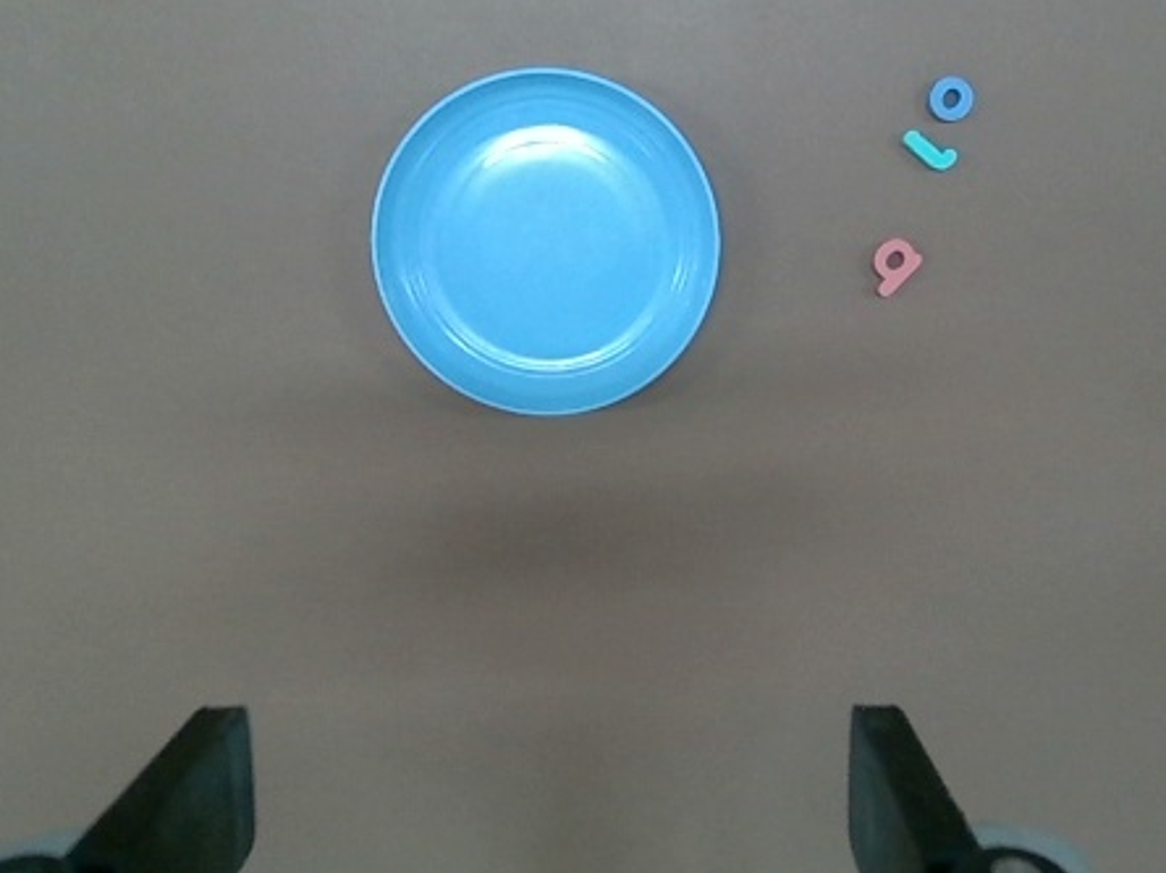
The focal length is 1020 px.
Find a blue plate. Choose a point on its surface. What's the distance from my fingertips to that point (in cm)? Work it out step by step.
Where the fingertips would meet: at (554, 728), depth ~ 16.4 cm
Blue plate: at (543, 239), depth ~ 59.7 cm
Forward = object depth - fingertip depth = 59.7 - 16.4 = 43.3 cm
Right of the fingertips ~ -3.4 cm
Down from the fingertips ~ -12.4 cm
Straight-line distance = sqrt(forward**2 + right**2 + down**2) = sqrt(43.3**2 + (-3.4)**2 + (-12.4)**2) = 45.2 cm
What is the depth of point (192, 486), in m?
0.625
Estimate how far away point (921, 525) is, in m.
0.639
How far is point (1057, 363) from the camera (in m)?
0.622
